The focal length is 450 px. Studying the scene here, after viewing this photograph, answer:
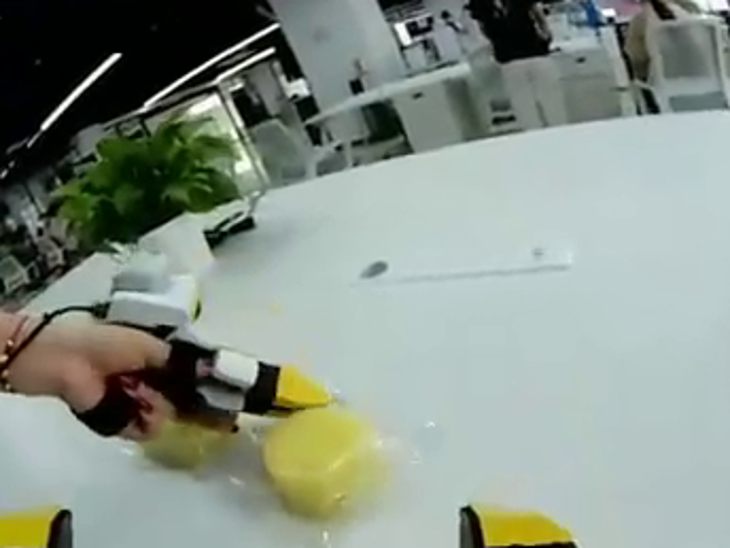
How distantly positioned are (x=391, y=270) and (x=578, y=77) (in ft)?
8.921

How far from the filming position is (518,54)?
2.365 m

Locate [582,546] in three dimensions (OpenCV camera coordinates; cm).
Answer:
(13.1, 14.2, 19.4)

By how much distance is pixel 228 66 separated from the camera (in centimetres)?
519.4

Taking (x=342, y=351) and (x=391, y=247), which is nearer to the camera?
(x=342, y=351)

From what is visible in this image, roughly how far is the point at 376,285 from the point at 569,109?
2720 mm

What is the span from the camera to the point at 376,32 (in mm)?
5130

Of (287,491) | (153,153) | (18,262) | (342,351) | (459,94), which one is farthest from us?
(18,262)

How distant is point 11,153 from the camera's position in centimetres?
450.9

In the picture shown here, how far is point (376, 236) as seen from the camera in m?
0.700

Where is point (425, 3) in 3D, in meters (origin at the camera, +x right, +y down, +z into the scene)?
(1.015, -3.687, 5.329)

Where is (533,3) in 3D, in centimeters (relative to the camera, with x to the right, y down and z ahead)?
(110.3, -161.8, 221.7)

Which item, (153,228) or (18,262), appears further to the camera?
(18,262)

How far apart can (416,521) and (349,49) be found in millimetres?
5628

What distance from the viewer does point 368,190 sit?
0.961 m

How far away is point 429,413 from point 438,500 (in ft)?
0.269

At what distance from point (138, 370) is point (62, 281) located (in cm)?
165.7

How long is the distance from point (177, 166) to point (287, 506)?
0.664 m

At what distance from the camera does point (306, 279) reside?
0.643 m

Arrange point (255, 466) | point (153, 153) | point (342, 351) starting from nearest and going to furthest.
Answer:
point (255, 466) < point (342, 351) < point (153, 153)

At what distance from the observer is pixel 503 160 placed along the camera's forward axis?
0.828m

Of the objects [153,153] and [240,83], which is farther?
[240,83]

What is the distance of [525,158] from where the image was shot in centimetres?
80.1
